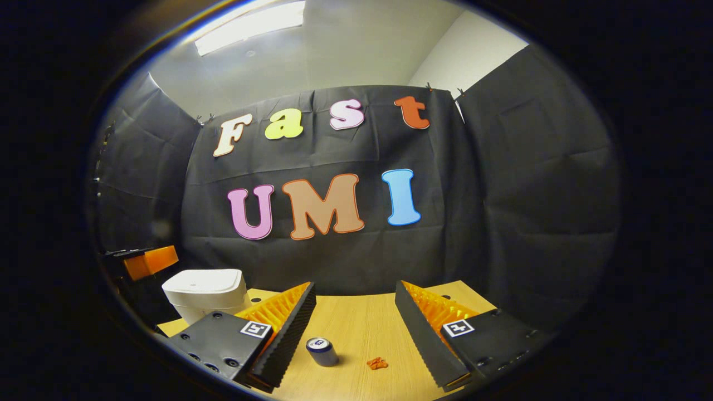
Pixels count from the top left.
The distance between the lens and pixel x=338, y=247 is 34.0 inches.
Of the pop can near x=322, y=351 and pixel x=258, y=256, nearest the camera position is the pop can near x=322, y=351.
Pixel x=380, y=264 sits 34.2 inches from the camera.
